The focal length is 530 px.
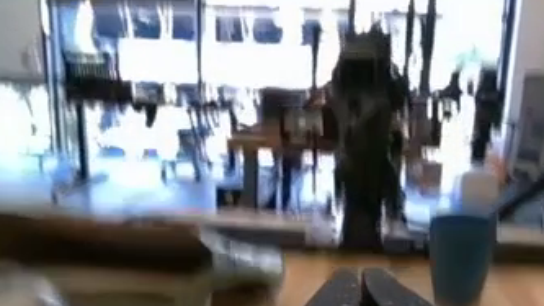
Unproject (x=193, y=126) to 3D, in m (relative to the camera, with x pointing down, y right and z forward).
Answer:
(-0.234, -0.719, 5.037)

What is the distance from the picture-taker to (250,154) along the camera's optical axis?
217.7 cm

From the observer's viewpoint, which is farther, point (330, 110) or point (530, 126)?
point (530, 126)

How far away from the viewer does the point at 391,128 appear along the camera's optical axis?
23.38 inches

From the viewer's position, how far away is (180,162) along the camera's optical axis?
514.1cm

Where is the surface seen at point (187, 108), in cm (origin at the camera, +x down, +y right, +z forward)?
(-39.3, -76.5, 495.5)

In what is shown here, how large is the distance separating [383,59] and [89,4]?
16.026 feet

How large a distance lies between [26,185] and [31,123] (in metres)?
0.72

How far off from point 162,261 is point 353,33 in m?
0.41

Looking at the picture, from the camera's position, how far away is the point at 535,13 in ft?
14.07

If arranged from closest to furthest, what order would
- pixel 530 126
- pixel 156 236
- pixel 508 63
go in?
pixel 156 236 → pixel 530 126 → pixel 508 63

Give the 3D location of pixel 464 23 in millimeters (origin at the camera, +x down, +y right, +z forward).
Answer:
(-1113, 1672, 4563)

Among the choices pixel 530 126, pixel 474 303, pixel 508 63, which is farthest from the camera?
pixel 508 63

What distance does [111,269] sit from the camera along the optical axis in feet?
1.29

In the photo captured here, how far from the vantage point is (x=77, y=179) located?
4938mm

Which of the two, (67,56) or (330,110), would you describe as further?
(67,56)

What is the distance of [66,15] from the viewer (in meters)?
5.03

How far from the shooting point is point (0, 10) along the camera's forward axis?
16.602ft

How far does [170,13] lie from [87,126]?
1.32m

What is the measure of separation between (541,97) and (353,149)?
3411mm

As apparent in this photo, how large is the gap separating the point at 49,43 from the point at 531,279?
199.31 inches

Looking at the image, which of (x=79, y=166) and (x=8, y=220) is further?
(x=79, y=166)

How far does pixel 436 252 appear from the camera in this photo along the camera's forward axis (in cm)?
59.4
